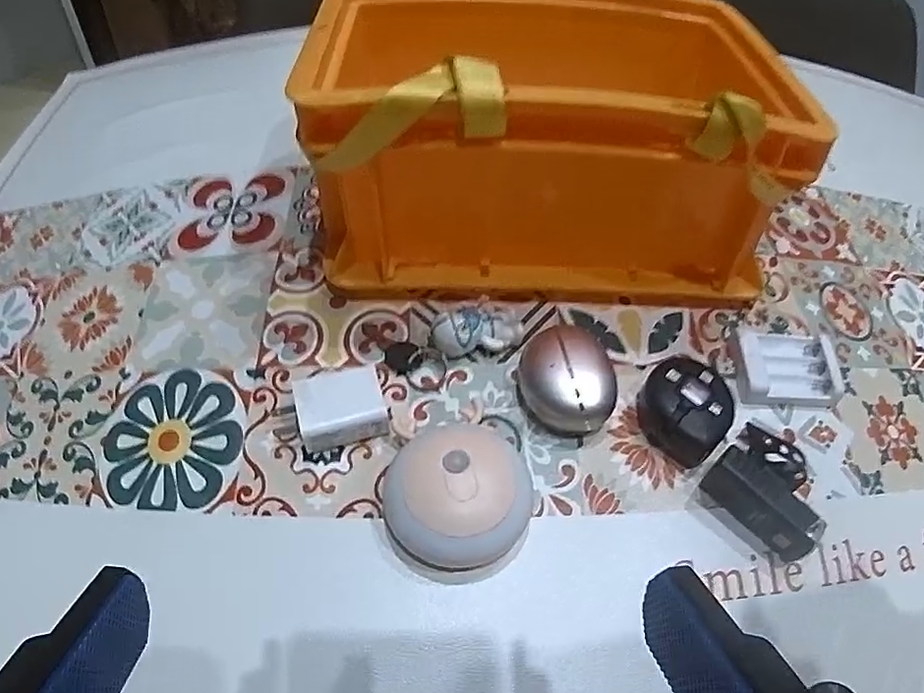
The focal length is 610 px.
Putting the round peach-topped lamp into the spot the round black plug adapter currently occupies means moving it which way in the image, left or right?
Right.
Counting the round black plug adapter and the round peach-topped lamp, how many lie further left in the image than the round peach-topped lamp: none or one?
None.
